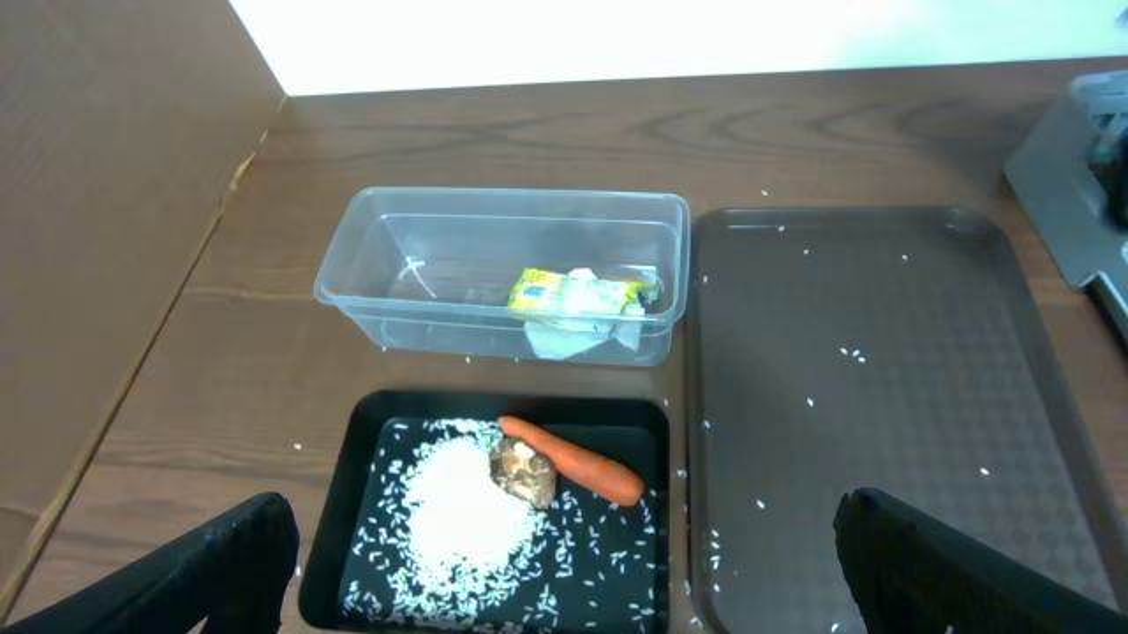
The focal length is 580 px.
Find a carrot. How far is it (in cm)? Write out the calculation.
Position in the image: (586, 467)
Opposite edges: (500, 425), (641, 495)
Size in pixels = √((641 - 500)² + (495 - 425)²) = 157 px
Actual size ≈ 13.2 cm
Depth = focal length · actual size / size in pixels = 580 · 13.2 / 157 = 48.8 cm
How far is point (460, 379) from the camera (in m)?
0.541
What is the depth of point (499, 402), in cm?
51.7
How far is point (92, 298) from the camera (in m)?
0.554
